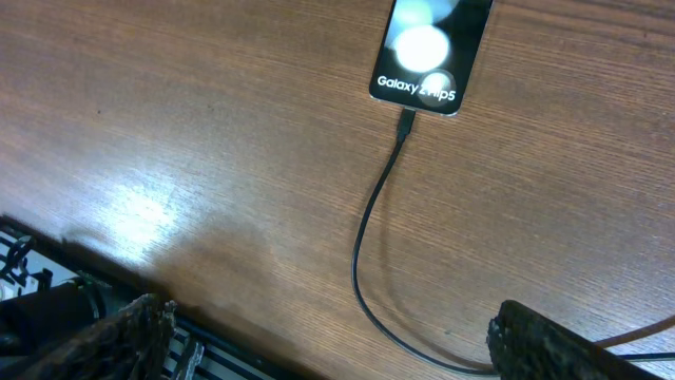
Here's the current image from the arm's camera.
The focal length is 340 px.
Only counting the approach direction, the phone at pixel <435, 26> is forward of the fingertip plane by 210 mm.
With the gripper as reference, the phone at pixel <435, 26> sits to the right.
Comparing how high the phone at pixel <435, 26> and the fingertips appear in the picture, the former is higher.
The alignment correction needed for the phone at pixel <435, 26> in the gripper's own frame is 74 mm to the right and 76 mm up.
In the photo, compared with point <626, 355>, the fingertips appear higher.
